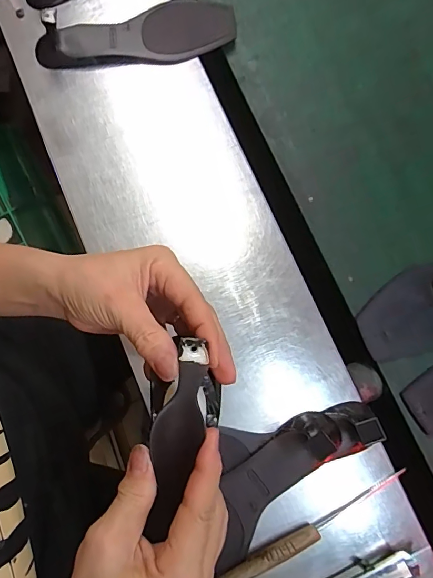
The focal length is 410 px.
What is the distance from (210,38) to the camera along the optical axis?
0.520 metres

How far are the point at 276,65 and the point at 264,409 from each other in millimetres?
402

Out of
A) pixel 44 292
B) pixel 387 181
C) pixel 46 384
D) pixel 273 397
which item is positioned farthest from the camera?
pixel 387 181

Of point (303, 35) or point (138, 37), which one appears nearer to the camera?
point (138, 37)

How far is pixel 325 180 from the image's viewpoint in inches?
20.13

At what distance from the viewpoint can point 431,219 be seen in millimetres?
516

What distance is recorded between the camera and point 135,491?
232 mm

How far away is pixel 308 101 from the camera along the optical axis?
53.7 centimetres

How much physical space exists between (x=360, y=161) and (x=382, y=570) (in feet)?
1.363

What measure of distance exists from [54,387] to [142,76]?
0.371 metres

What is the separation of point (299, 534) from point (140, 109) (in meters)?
0.461

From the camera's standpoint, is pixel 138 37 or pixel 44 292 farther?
pixel 138 37

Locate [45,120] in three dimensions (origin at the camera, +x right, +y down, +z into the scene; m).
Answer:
(-0.203, -0.187, 0.469)

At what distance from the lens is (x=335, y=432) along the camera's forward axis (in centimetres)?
40.7

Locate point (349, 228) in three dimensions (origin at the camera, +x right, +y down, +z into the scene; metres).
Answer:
(0.132, -0.058, 0.499)

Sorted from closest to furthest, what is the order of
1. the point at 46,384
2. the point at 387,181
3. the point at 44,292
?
the point at 44,292, the point at 46,384, the point at 387,181

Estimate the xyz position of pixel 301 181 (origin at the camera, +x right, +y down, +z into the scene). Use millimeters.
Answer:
(83, -112, 505)

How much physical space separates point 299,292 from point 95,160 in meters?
0.260

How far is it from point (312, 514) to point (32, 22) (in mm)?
613

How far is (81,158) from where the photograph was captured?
0.458m

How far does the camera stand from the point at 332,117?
1.755 feet

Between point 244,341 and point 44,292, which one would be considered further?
point 244,341

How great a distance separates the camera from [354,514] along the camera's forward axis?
399 mm
